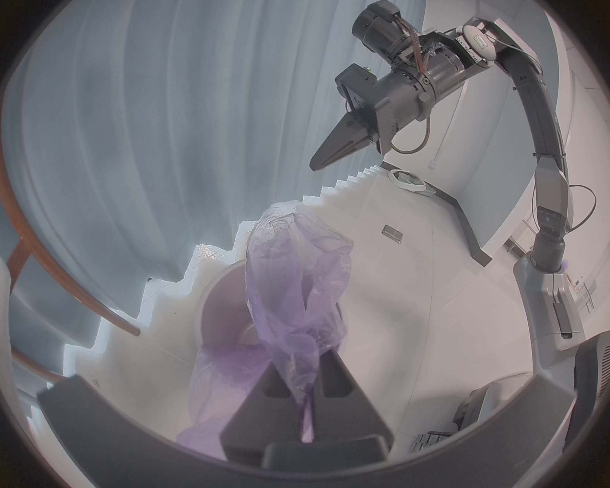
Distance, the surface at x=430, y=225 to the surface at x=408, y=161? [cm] 107.4 centimeters
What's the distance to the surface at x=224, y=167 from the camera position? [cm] 36.9 centimeters
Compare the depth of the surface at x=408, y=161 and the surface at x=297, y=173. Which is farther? the surface at x=408, y=161
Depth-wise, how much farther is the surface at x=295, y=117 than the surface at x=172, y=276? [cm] 10.3 centimeters
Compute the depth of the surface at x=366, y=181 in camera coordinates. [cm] 138.3 centimeters
